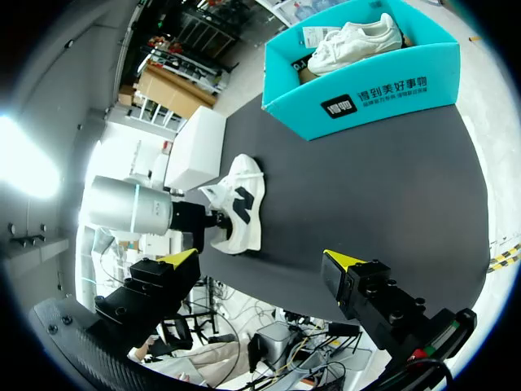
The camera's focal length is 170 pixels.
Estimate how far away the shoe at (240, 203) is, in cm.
44.8
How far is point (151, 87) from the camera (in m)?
2.445
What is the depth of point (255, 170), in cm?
47.6
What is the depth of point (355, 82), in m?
0.199
